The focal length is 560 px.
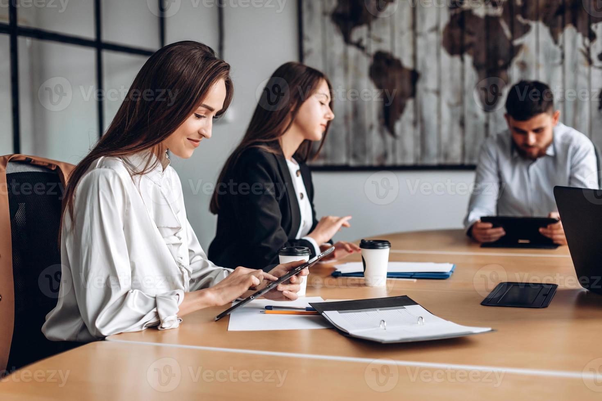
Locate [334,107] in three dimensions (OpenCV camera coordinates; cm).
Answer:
(23, -63, 376)

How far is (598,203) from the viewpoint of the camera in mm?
1204

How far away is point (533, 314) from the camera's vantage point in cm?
120

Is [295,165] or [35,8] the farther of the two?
[35,8]

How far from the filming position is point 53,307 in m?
1.43

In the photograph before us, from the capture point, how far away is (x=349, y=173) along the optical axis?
3756 mm

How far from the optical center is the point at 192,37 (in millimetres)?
4102

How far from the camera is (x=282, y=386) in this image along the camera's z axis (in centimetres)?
82

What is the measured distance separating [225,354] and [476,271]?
98cm

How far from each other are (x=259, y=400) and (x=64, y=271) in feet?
2.12

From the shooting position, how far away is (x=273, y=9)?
12.6 ft

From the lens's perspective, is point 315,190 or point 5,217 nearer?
point 5,217

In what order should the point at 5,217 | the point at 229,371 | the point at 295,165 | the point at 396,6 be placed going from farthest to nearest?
1. the point at 396,6
2. the point at 295,165
3. the point at 5,217
4. the point at 229,371

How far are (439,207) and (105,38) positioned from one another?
238 cm

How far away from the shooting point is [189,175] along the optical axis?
163 inches

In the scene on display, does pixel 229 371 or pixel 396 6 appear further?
pixel 396 6

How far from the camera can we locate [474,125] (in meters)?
3.47

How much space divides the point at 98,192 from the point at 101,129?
2.52m

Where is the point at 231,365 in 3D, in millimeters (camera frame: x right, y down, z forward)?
(-112, 269, 908)

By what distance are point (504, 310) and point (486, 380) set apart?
0.44 metres

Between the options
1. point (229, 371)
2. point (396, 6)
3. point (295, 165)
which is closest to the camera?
point (229, 371)

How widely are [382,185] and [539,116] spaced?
4.23 feet

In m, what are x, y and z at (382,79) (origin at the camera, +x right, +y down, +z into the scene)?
(0.53, -0.79, 3.62)
